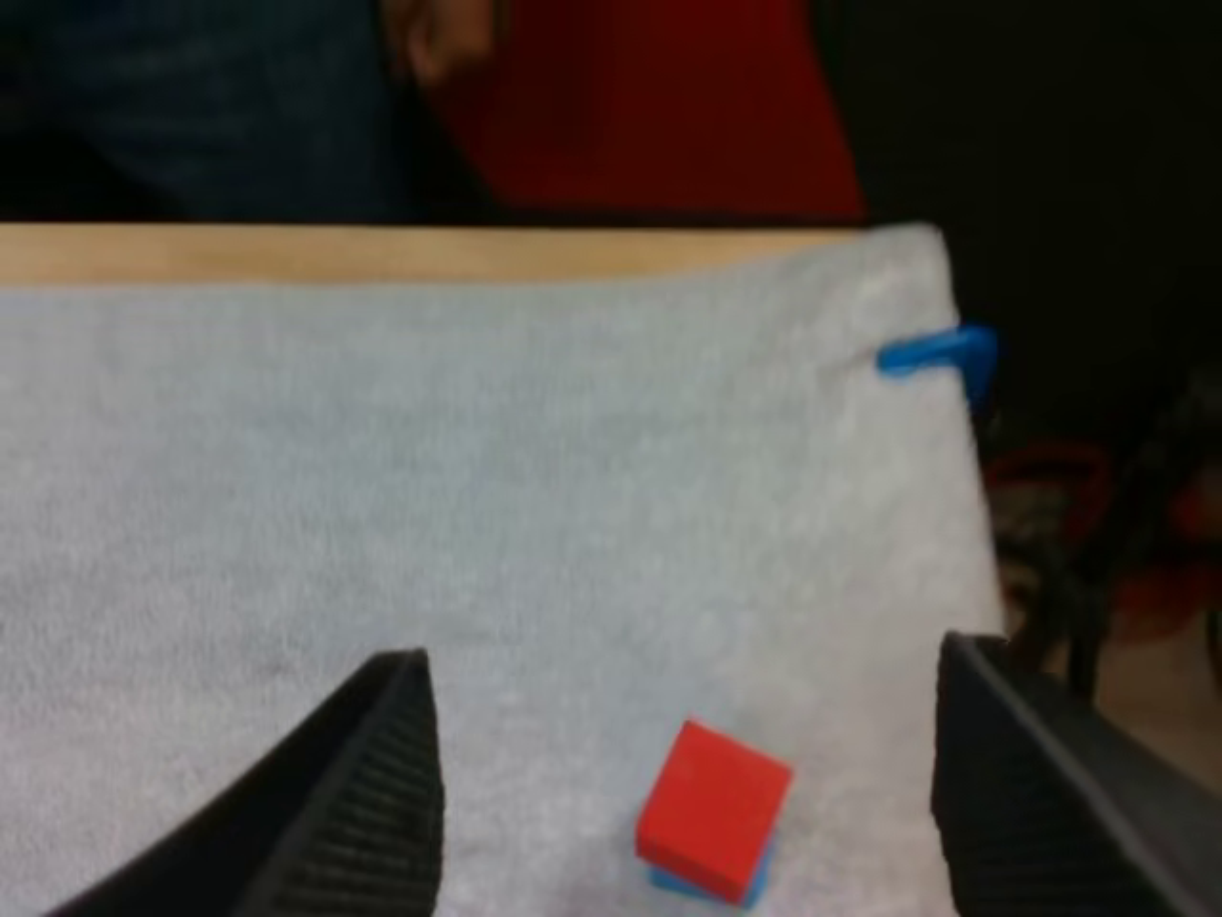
the red cube @ column 713, row 807 span across: 3.9 cm
estimated depth of the red cube @ column 713, row 807: 37.1 cm
